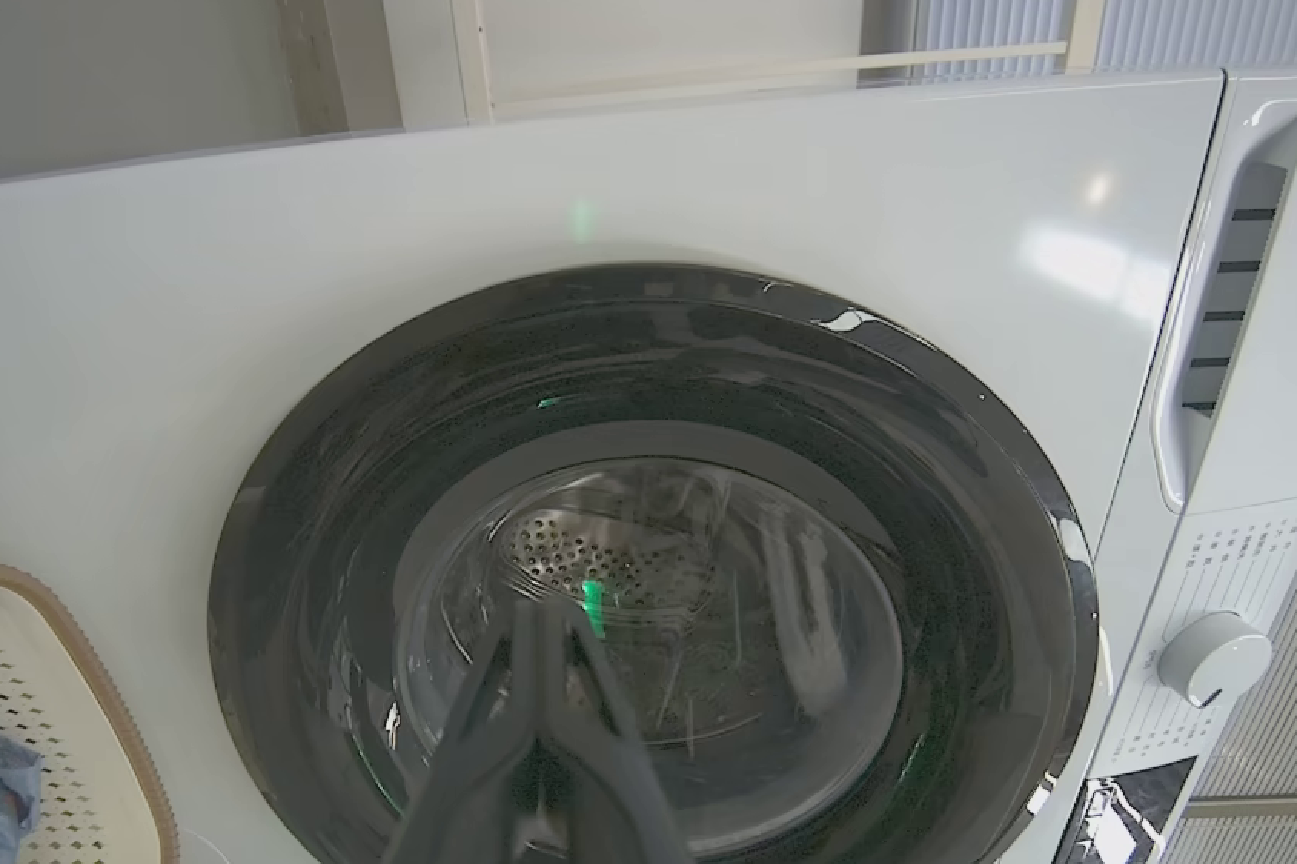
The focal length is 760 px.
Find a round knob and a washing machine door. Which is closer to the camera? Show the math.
Round knob: at (1214, 658), depth ~ 38.1 cm
Washing machine door: at (653, 628), depth ~ 46.5 cm
Compare the depths: 38.1 < 46.5
Closer: round knob
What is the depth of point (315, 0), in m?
0.785
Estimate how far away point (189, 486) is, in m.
0.377
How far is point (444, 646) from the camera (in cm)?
42.4
